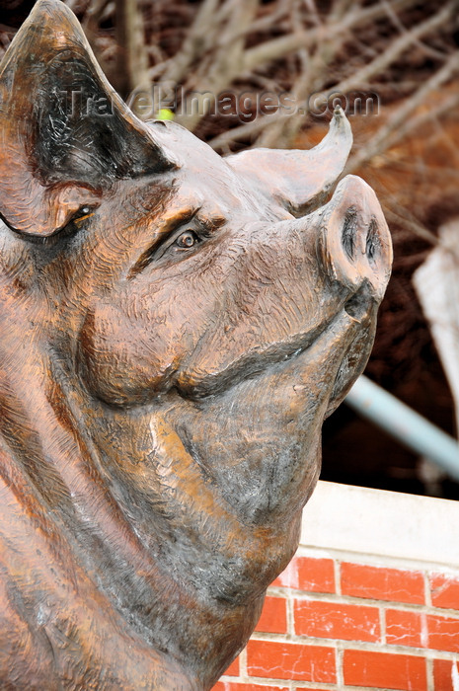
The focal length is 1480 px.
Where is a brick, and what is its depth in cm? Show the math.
Location: (291, 661)
Opposite edges: (247, 655), (335, 666)
Apparent span = √((335 − 247)² + (666 − 655)²) = 89 px
Actual span ≈ 14.0 cm
Depth = focal length × actual span ÷ apparent span = 1480 × 14.0 ÷ 89 = 232.8 cm
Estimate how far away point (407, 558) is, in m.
2.50
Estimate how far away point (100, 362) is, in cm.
138.0
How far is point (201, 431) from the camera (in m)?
1.37
